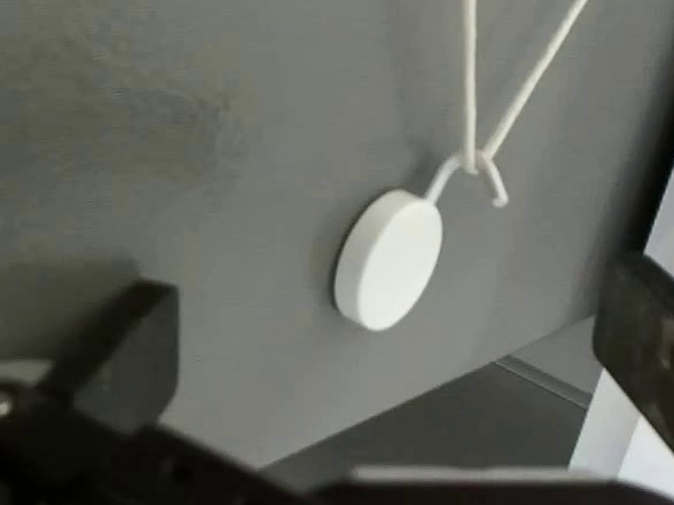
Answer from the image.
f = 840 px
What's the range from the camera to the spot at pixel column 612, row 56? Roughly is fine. about 0.27 metres
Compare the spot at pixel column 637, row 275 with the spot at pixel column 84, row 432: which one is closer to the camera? the spot at pixel column 84, row 432
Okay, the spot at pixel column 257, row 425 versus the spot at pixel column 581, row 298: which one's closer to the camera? the spot at pixel column 257, row 425
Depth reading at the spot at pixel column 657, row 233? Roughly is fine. about 0.35 metres
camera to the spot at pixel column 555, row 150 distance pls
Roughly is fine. about 0.27 metres
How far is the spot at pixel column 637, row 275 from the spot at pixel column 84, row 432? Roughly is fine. about 0.10 metres
